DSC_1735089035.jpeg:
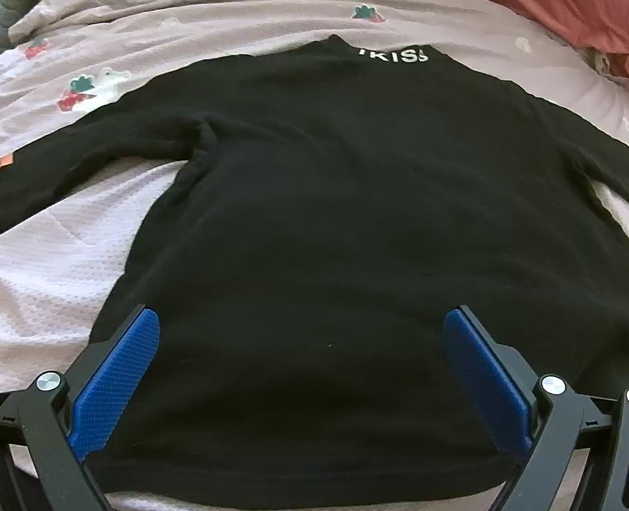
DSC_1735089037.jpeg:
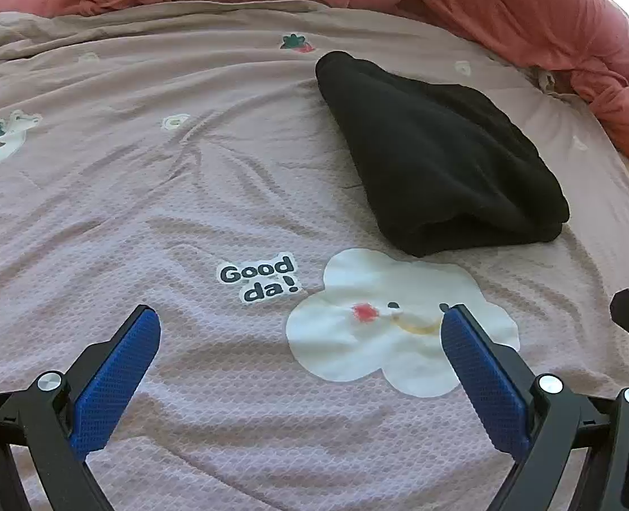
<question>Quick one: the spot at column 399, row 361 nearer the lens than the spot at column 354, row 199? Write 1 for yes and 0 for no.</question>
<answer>1</answer>
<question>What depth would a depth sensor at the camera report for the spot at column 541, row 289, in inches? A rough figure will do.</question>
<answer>9 in</answer>
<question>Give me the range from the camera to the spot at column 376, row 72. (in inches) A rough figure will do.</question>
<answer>13 in</answer>
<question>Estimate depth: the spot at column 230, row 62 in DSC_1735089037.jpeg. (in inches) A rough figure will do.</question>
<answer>15 in</answer>
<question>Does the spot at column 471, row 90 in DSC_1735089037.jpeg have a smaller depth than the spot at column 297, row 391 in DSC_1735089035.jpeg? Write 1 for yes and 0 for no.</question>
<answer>0</answer>
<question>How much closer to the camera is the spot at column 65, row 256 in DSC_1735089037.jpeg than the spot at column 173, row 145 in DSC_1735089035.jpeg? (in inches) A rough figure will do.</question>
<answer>3 in</answer>
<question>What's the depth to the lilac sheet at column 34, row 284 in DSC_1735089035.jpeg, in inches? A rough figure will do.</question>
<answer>7 in</answer>
